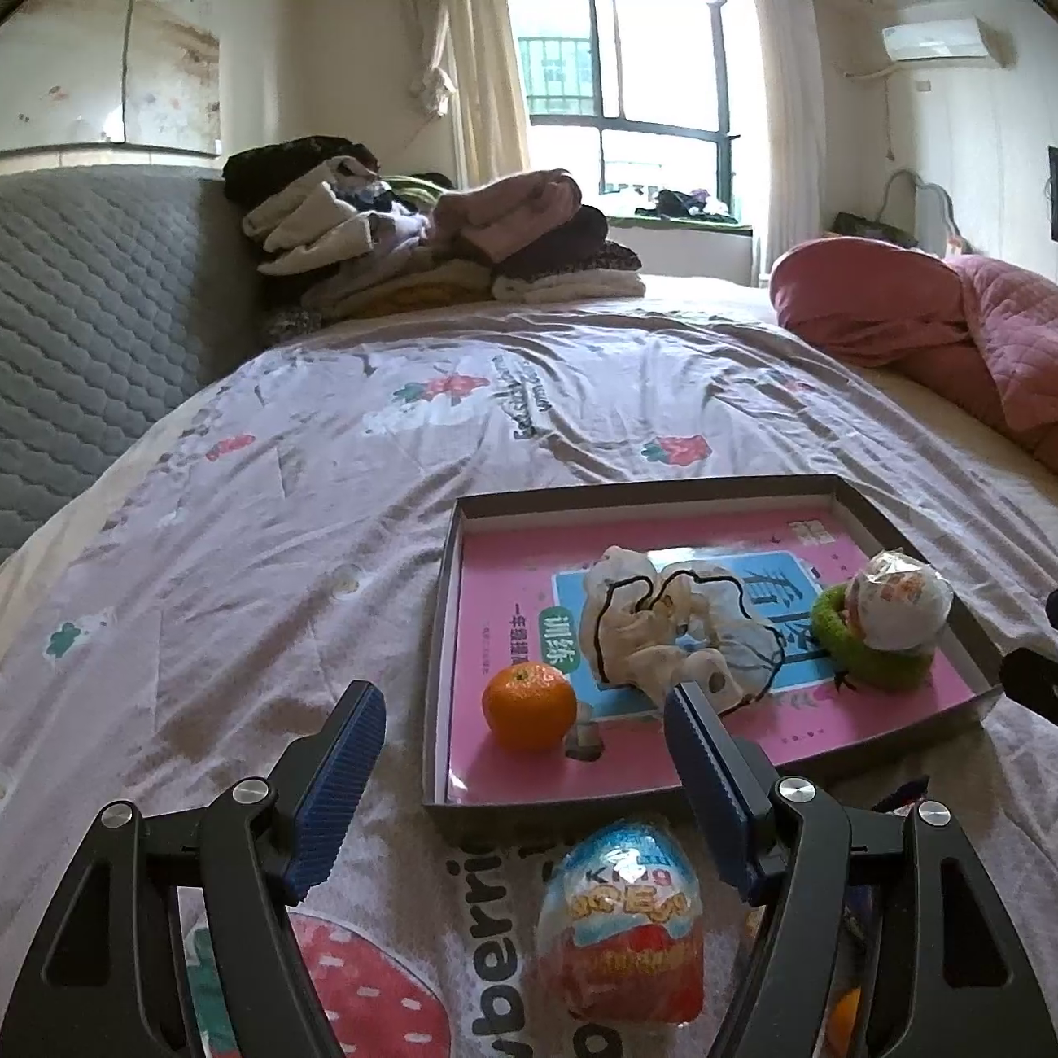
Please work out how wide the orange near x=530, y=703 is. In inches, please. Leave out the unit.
1.6

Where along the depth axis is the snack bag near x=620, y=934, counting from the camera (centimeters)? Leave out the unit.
11.2

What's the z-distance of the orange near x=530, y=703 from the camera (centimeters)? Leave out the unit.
20.3

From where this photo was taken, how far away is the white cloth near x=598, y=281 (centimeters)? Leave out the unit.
109.0

